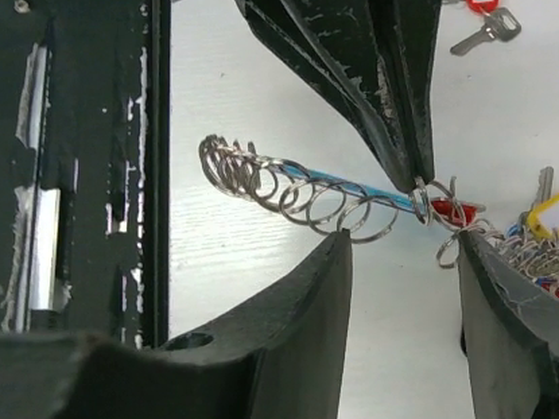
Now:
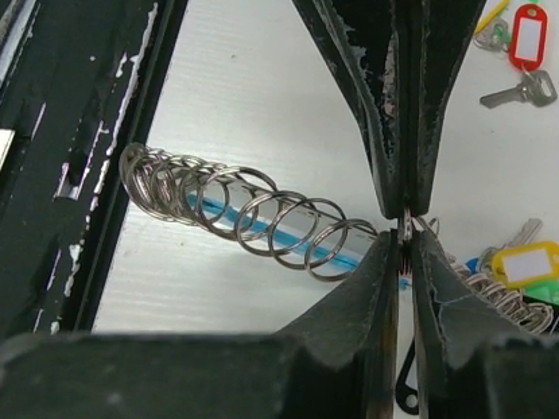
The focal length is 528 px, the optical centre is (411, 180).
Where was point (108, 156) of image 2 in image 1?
[141, 189]
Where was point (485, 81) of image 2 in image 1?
[451, 32]
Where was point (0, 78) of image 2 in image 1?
[35, 148]
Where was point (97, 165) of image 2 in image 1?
[134, 198]
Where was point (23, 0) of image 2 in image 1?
[34, 77]
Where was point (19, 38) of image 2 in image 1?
[40, 110]
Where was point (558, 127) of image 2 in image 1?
[529, 54]
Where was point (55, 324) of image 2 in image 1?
[138, 336]
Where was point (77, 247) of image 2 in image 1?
[137, 270]
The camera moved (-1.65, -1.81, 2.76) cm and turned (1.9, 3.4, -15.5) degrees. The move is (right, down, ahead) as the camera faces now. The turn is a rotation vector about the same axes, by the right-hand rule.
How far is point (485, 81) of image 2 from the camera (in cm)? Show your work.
Same point in image 1: (451, 32)
Lens distortion: small
With the camera's turn undone = (451, 32) rotated by (-1.9, -3.4, 15.5) degrees = (455, 63)
Parallax in x = 455 - 485 = -30 px
Pixels from centre = 455 - 411 = 44 px
Depth = (focal length * move right - pixels from centre * move ahead) / parallax = (528 * (-1.65) - 44 * 2.76) / (-30) = (-871.2 - 121.44) / (-30) = -992.64 / (-30) = 33.1 cm
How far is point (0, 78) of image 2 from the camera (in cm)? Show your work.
Same point in image 1: (35, 148)
Lens distortion: too large to triangulate
Depth ≈ 27.0 cm
